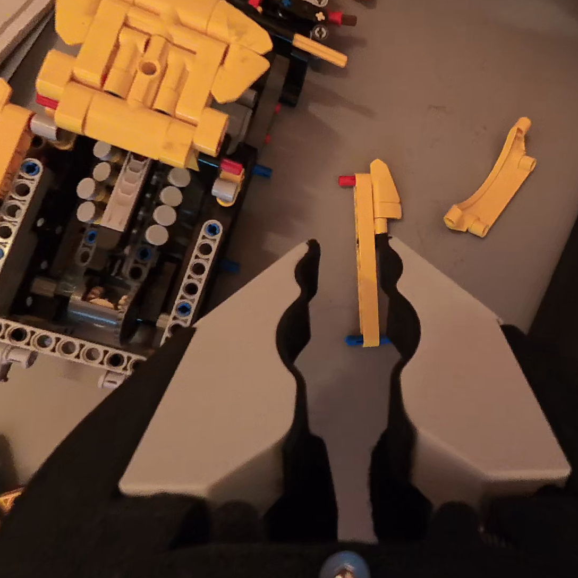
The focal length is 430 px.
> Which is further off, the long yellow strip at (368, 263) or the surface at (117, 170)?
long yellow strip at (368, 263)
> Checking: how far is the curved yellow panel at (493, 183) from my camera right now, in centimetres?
21.5
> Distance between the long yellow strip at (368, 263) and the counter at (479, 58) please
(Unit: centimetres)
13.7
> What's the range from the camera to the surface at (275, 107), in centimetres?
21.1
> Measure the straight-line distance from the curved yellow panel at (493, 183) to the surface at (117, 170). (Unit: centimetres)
18.0
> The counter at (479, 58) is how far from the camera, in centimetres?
22.5
